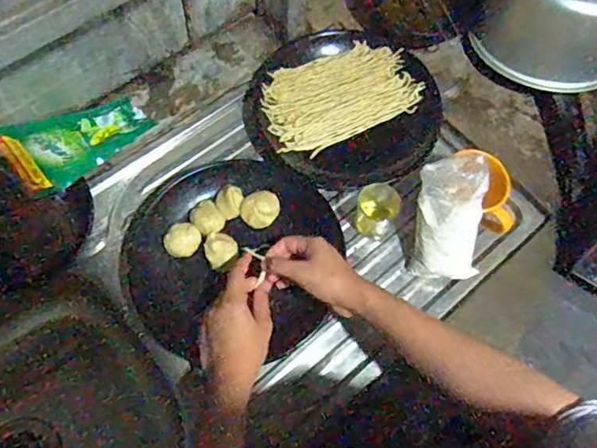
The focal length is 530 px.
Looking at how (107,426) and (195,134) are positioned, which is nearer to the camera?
(107,426)

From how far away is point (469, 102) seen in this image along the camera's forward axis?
0.760 m

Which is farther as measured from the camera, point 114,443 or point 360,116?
point 360,116

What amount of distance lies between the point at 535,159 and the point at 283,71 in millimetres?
372

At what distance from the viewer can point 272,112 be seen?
2.387 ft

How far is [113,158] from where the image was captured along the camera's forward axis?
0.692m

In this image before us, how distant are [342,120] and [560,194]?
0.306 metres

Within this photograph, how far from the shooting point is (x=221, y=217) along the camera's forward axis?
663 millimetres

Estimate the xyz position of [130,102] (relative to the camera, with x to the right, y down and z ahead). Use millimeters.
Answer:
(-232, -168, 730)

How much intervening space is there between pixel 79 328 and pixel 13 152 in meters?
0.225

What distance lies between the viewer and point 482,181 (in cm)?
58.8

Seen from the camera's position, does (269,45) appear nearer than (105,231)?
No

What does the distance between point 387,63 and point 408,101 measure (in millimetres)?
66

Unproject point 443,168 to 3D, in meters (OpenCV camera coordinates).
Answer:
(0.169, -0.065, 0.617)

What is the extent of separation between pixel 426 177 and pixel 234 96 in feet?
0.989

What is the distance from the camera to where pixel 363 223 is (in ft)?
2.253

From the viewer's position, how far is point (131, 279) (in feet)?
2.201

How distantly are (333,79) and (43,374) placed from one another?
21.20 inches

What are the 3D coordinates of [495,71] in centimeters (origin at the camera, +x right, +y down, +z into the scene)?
(28.7, -22.3, 75.8)

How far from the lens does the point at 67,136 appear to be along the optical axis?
2.213ft

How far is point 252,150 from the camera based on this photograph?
72.6 cm
